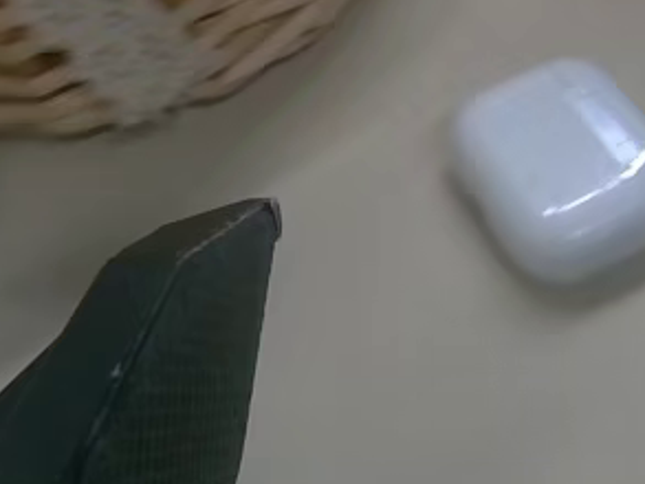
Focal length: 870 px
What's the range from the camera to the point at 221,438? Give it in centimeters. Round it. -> It's 8cm away.
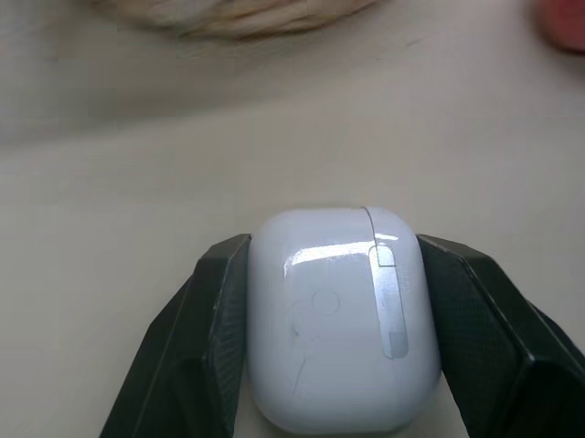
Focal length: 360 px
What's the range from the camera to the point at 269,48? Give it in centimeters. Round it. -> It's 14cm away.
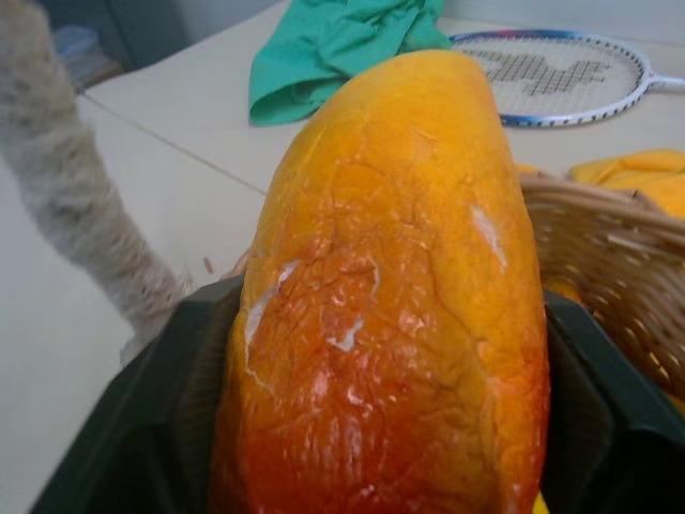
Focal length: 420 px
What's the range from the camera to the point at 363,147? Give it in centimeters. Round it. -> It's 7cm away.
